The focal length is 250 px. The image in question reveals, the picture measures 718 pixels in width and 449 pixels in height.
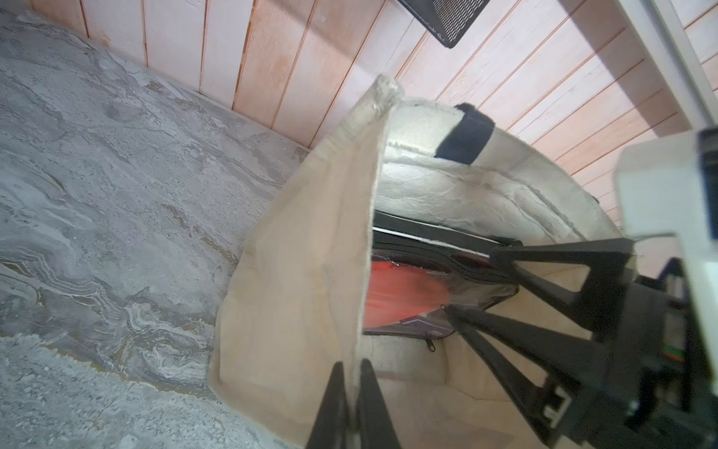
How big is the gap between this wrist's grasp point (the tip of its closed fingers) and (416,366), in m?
0.288

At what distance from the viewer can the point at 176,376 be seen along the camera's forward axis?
0.733 ft

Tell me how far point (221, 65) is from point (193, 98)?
0.062 m

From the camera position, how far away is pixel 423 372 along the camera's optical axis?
34.1cm

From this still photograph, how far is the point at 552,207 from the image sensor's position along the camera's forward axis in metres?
0.207

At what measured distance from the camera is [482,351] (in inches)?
5.91

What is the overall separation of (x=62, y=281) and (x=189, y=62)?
299 millimetres

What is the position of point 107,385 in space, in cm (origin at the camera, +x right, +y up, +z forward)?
(-19.7, -11.7, 20.0)

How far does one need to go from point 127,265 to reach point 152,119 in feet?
0.618

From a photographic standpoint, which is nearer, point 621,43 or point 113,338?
point 113,338

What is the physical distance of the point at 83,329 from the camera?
20.8 centimetres

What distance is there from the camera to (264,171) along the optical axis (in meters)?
0.376

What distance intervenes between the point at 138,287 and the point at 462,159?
297 mm

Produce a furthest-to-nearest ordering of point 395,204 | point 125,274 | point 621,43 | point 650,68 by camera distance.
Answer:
1. point 650,68
2. point 621,43
3. point 125,274
4. point 395,204

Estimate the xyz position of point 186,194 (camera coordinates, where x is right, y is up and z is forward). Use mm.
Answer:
(-200, 39, 300)

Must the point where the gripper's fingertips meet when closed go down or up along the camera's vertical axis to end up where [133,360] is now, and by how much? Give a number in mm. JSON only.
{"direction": "down", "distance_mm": 54}

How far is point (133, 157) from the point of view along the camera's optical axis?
0.289 metres

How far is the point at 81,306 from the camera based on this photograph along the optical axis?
0.699ft

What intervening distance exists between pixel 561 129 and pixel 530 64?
0.445 feet

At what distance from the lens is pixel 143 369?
0.703 ft

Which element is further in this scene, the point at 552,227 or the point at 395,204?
the point at 552,227

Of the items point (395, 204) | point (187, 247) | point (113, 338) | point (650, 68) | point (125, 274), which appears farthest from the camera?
point (650, 68)

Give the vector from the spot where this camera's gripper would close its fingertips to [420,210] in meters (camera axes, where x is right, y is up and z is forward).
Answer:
(0.054, 0.064, 0.109)

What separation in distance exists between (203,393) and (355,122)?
254 millimetres

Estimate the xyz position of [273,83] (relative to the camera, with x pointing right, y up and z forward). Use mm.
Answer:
(-119, 204, 377)

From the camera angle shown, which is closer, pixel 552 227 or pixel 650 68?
pixel 552 227

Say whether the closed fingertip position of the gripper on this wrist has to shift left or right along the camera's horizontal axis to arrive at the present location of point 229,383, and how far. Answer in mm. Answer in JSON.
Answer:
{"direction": "left", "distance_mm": 108}
